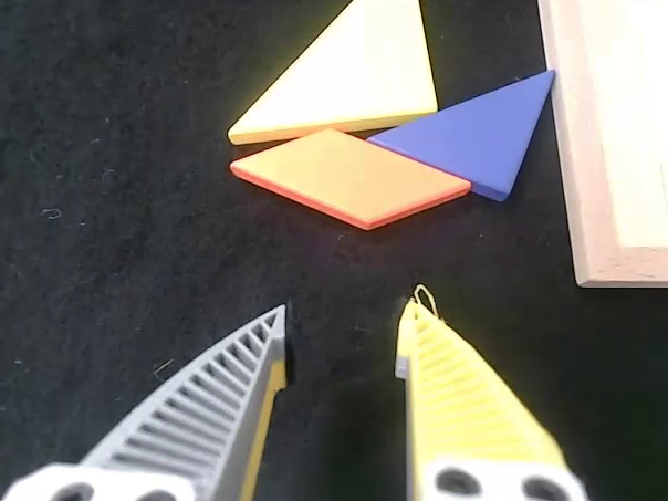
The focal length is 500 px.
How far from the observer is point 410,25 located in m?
0.171

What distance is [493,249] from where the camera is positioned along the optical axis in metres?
0.154

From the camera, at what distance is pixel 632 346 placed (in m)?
0.146

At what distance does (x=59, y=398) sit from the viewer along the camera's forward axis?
0.485 feet

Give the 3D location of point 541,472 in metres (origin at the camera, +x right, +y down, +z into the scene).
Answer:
(0.032, 0.034, 0.079)

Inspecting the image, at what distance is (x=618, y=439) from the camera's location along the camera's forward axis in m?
0.140

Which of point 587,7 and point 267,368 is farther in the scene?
point 587,7

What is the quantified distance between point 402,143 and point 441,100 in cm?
2.3

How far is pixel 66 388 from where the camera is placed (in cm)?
14.8

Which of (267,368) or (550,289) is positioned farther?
(550,289)

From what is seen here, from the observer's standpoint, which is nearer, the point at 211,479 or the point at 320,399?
the point at 211,479

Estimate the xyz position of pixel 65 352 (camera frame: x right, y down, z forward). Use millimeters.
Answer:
(-81, 31, 151)

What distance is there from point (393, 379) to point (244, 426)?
0.199ft

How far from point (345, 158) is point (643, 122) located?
9.4 centimetres

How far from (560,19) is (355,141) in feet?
0.271

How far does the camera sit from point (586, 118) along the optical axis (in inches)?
6.33

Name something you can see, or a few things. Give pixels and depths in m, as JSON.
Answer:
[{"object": "yellow triangle", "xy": [352, 75], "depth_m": 0.167}, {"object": "orange parallelogram", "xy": [347, 176], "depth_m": 0.156}, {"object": "violet-blue triangle", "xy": [478, 135], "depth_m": 0.160}]

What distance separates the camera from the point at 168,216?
6.36 inches
